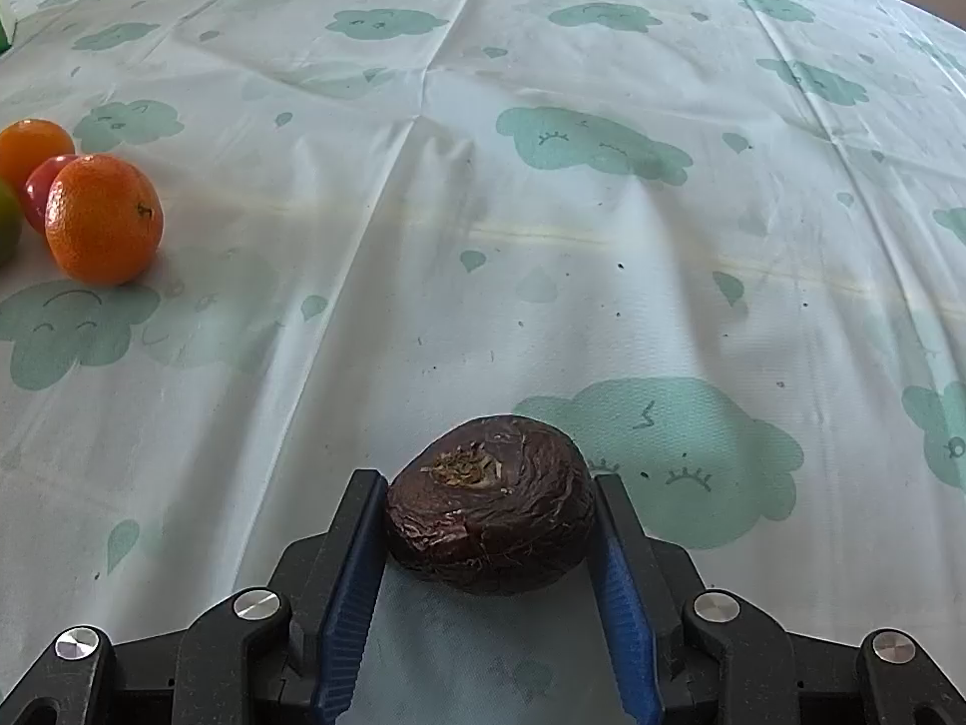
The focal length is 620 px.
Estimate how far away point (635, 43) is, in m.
0.279
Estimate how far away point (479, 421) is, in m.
0.117
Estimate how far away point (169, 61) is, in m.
0.270
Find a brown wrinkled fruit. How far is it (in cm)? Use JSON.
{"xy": [489, 511], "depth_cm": 9.7}
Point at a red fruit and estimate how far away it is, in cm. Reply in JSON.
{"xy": [34, 196], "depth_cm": 16.5}
